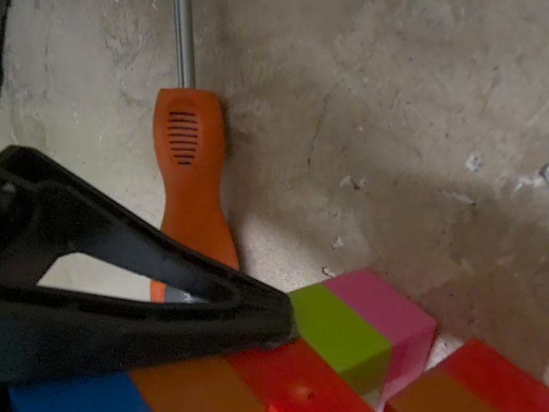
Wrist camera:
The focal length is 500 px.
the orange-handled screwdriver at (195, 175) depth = 0.193 meters
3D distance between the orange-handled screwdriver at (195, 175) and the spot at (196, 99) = 0.025 meters
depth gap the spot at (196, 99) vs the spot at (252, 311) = 0.067 meters
